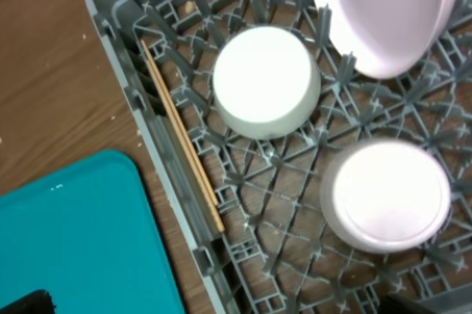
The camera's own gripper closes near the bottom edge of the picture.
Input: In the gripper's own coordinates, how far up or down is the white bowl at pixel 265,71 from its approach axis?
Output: Up: 3.6 cm.
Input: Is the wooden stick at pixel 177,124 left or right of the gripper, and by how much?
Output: Left: 4.9 cm.
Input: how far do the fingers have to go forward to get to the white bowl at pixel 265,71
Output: 27.7 cm.
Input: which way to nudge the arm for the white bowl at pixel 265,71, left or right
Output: Right.
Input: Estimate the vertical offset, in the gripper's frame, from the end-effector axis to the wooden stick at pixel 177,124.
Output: Down: 3.6 cm.
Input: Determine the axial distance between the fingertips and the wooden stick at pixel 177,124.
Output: 35.1 cm.
